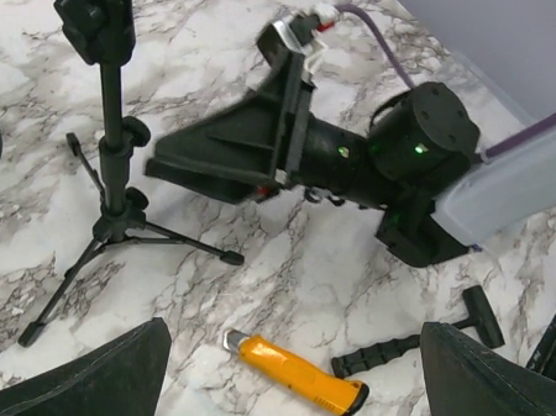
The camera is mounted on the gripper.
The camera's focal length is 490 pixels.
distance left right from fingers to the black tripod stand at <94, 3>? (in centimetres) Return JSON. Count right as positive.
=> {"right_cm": -9.2}
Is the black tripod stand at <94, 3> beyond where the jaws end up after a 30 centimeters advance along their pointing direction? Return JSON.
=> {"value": false}
